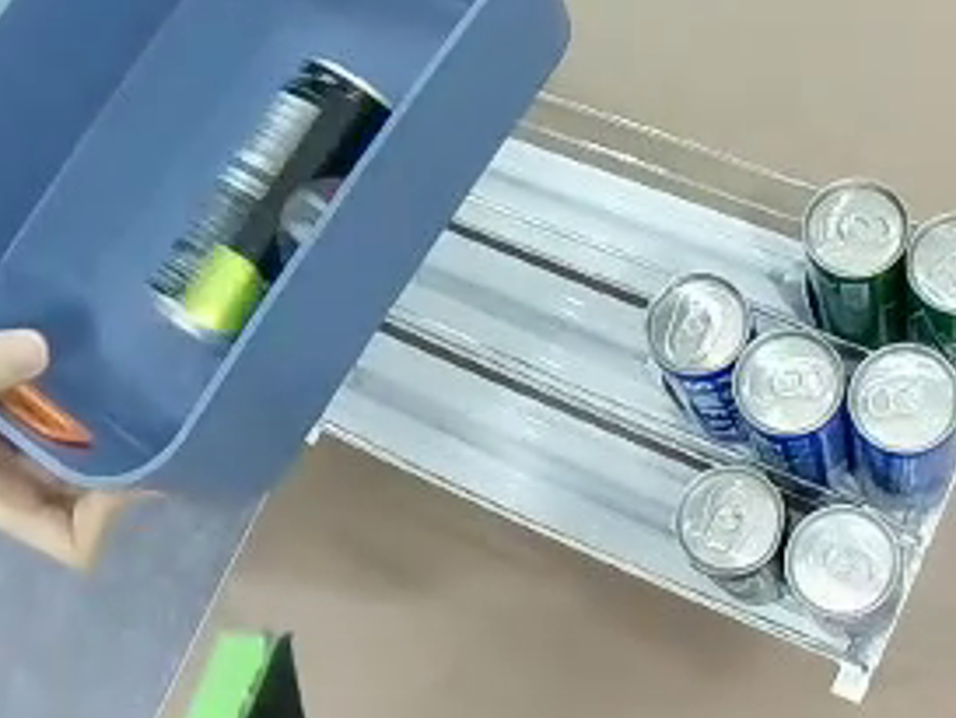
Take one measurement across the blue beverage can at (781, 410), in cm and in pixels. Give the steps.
Physical size ≈ 4.6 cm
Opposite edges: (741, 412), (843, 407)
Size in pixels = √((843 − 741)² + (412 − 407)²) = 102 px
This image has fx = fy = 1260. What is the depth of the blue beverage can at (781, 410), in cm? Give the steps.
Distance = focal length × physical size ÷ size in pixels = 1260 × 4.6 ÷ 102 = 56.8 cm
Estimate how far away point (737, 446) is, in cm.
68.9
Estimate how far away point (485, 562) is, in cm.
70.8
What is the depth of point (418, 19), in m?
0.588
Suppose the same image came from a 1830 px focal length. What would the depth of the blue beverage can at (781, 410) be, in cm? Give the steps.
Distance = focal length × physical size ÷ size in pixels = 1830 × 4.6 ÷ 102 = 82.5 cm
